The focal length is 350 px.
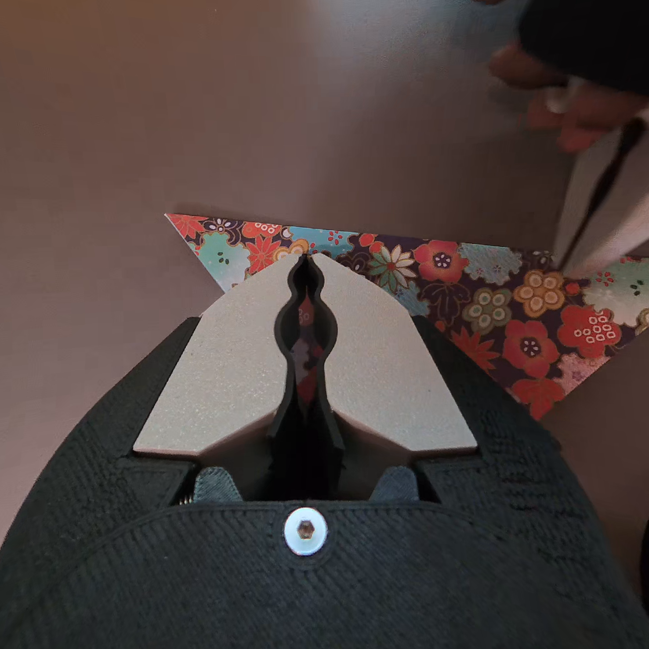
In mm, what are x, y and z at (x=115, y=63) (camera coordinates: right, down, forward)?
(-104, -130, 157)

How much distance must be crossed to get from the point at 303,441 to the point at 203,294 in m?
0.071

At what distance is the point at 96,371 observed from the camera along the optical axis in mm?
141

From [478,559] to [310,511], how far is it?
2.3 centimetres

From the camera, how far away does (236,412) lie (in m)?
0.072

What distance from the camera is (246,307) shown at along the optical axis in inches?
3.89

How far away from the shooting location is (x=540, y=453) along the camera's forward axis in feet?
0.222

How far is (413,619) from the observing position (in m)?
0.046

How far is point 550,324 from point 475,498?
105 millimetres

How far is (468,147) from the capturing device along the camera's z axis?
0.489 ft

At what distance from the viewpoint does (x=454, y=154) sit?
5.86 inches

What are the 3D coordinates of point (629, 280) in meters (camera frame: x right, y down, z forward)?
(0.117, -0.019, 0.142)

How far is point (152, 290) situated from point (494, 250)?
0.142 meters

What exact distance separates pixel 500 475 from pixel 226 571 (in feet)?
0.149

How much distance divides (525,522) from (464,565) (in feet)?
0.049

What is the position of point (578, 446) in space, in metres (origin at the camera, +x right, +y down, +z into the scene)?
(0.090, 0.042, 0.136)

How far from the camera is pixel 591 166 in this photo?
0.424ft

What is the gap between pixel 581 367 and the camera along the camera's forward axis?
5.46 inches
